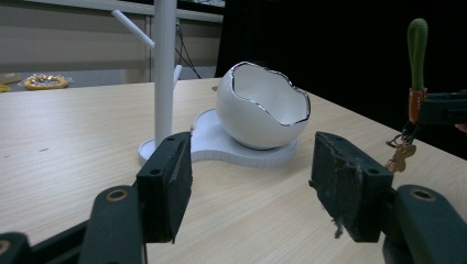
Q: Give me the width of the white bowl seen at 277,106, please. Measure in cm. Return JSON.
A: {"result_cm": 12.5}
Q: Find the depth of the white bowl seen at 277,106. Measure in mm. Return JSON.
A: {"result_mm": 387}
